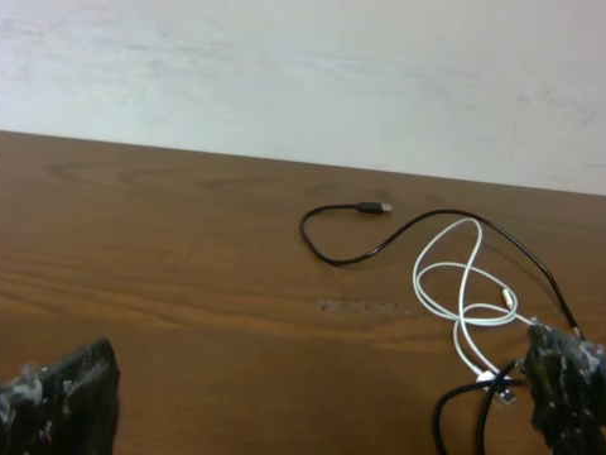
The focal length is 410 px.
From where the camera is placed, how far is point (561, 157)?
0.564 metres

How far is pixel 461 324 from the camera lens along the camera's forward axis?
0.346 m

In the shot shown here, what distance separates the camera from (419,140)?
1.859 feet

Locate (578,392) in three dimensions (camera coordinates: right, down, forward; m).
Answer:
(0.051, 0.031, 0.074)

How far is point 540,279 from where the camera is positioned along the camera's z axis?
41.5 cm

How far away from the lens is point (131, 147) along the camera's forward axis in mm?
588

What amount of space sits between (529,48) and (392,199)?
9.85 inches

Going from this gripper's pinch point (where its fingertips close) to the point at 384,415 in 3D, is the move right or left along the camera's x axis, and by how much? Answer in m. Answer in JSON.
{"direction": "right", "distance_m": 0.053}

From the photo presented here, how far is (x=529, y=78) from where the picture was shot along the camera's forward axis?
515mm

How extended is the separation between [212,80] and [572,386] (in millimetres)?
547

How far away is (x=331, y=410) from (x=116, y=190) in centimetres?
35.9

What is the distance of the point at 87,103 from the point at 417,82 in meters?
0.450

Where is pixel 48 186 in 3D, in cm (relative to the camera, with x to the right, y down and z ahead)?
(-29.3, -4.7, 47.4)

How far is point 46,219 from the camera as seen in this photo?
16.55 inches

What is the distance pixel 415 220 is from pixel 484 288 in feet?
0.404

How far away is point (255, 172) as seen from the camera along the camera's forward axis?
559mm

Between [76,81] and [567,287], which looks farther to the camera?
[76,81]

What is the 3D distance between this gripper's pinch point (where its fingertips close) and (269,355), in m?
0.218

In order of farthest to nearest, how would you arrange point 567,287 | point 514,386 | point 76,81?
point 76,81, point 567,287, point 514,386

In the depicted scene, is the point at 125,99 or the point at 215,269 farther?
the point at 125,99

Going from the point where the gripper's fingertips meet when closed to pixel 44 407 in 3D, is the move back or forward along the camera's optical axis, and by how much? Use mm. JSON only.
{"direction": "back", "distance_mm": 24}

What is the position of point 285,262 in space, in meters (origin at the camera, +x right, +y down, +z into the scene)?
(-0.016, 0.034, 0.400)

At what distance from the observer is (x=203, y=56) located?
53.0 cm

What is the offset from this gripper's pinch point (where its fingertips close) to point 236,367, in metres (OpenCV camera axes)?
(-0.048, 0.064, 0.196)

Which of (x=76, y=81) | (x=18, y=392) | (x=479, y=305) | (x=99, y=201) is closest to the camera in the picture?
(x=18, y=392)

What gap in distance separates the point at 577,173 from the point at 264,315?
509 mm

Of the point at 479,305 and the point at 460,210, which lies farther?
the point at 460,210
